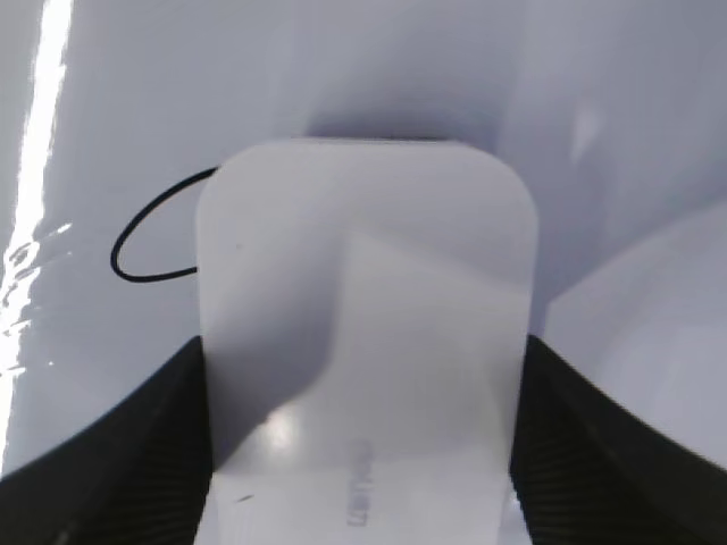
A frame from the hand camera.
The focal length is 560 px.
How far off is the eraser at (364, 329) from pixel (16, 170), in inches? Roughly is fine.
About 4 inches apart.

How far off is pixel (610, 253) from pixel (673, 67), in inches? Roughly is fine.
About 2 inches apart.

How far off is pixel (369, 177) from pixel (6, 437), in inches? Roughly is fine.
About 6 inches apart.

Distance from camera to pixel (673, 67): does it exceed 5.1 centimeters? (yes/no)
Yes.

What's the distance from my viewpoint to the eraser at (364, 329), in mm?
Its depth is about 104 millimeters.

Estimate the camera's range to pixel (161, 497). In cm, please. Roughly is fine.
Looks like 8 centimeters.

